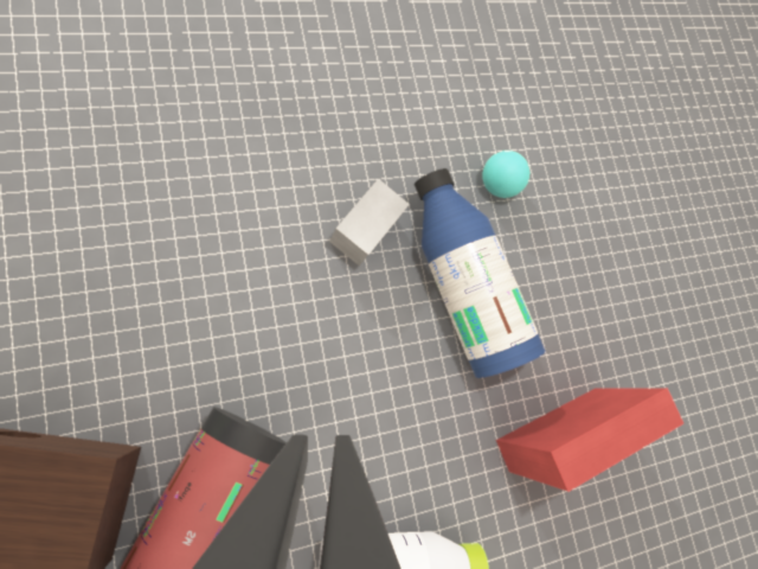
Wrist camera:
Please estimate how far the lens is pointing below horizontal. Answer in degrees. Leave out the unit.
72

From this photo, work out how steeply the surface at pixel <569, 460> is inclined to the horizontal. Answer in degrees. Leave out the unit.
0

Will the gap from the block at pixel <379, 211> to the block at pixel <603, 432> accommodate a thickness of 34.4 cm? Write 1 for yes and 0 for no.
0

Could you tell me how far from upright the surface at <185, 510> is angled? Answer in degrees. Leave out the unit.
68

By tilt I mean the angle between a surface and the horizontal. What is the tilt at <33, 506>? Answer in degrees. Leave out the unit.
0

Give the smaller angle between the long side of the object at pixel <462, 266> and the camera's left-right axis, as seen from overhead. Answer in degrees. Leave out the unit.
68

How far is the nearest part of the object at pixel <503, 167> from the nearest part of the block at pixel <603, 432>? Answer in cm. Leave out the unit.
18.1

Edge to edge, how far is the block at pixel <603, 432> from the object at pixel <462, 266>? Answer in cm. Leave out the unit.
5.4

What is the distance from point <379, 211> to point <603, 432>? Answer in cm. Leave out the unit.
22.2

